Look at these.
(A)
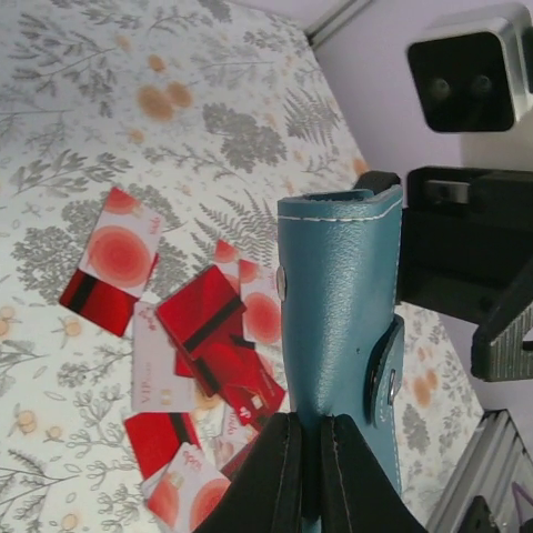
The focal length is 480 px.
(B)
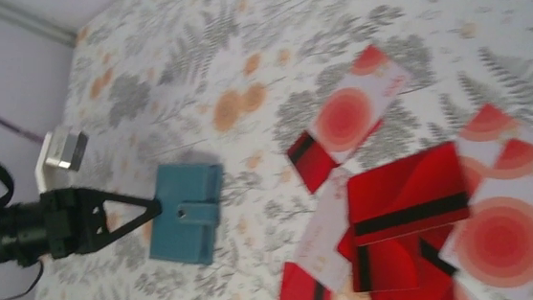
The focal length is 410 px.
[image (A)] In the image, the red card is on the left.
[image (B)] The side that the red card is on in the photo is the right.
